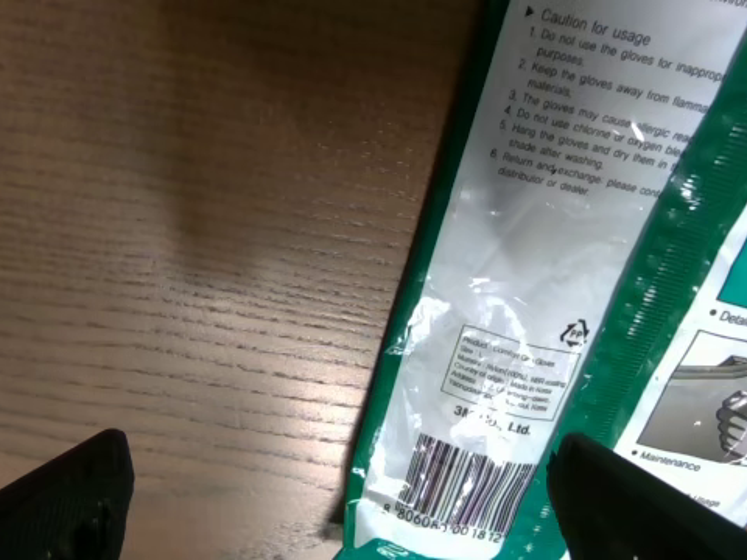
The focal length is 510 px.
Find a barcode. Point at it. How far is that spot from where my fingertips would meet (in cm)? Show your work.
Where the fingertips would meet: pixel (332, 459), depth ~ 9.5 cm
Barcode: pixel (464, 490), depth ~ 15.2 cm
Ahead = object depth - fingertip depth = 15.2 - 9.5 = 5.7 cm
Right of the fingertips ~ 3.9 cm
Down from the fingertips ~ 3.0 cm
Total distance = sqrt(ahead**2 + right**2 + down**2) = sqrt(5.7**2 + 3.9**2 + 3.0**2) = 7.5 cm
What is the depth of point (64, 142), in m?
0.127
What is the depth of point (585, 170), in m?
0.121
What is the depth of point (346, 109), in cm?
12.5
